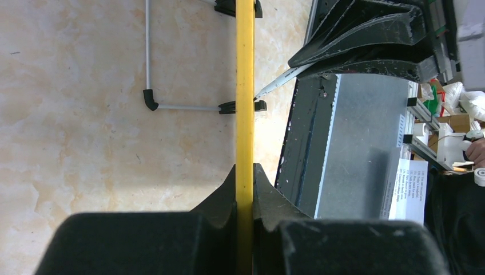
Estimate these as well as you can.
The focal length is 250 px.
fingertips to the white marker at pixel [293, 71] along approach axis (millimeters):
135
the white marker at pixel [293, 71] lateral displacement (millimeters):
48 to the right
